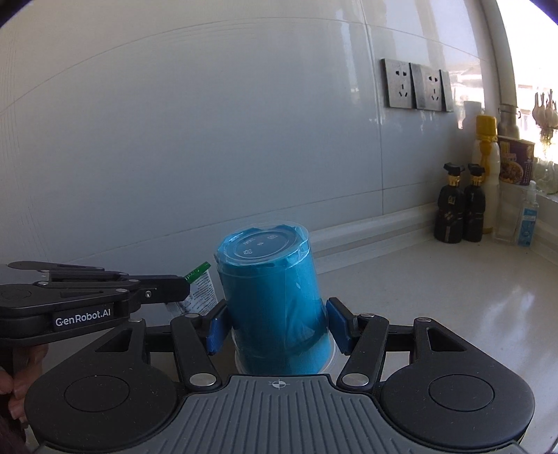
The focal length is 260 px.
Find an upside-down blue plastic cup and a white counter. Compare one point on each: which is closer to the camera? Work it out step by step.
Upside-down blue plastic cup: pixel (270, 300), depth: about 10.2 cm
White counter: pixel (436, 297), depth: about 32.3 cm
Comparison: 10.2 < 32.3
Closer to the camera: upside-down blue plastic cup
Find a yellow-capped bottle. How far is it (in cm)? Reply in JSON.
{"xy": [488, 167], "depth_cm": 39.2}
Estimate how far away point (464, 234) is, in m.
0.448
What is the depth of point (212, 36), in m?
0.275
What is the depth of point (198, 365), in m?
0.063
